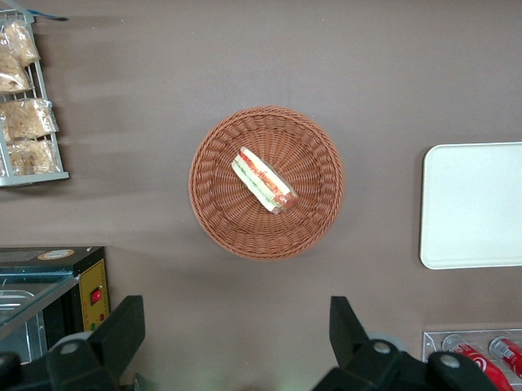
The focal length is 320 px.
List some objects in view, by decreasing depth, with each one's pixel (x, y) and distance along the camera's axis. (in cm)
1. red soda can: [455, 343]; 68.4 cm
2. white tray: [471, 214]; 63.7 cm
3. brown wicker basket: [298, 149]; 59.9 cm
4. bagged bread: [26, 156]; 55.0 cm
5. wrapped sandwich: [275, 194]; 54.5 cm
6. bagged bread: [27, 118]; 54.5 cm
7. bagged bread: [22, 46]; 52.8 cm
8. clear plastic bin: [28, 341]; 51.3 cm

